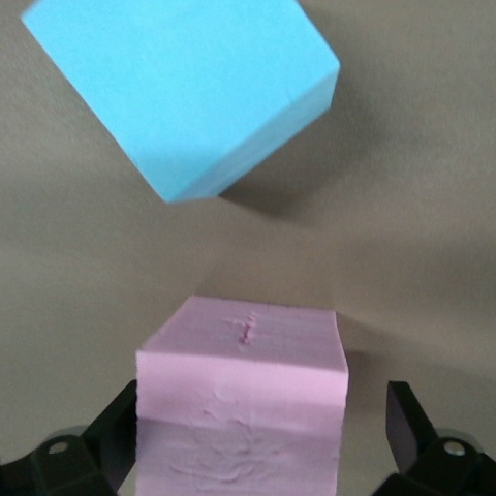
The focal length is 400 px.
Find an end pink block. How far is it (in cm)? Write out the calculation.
Pixel: (242, 381)
Edge pixels: (138, 396), (345, 397)
Span in pixels = sqrt((345 - 138)^2 + (397 - 396)^2) = 207 px
True span ≈ 5.9 cm
Depth = focal length * true span / span in pixels = 400 * 5.9 / 207 = 11.4 cm
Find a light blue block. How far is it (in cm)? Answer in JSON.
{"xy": [200, 85], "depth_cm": 9.9}
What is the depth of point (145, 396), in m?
0.115
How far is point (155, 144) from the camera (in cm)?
10.4
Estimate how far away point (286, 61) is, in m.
0.097
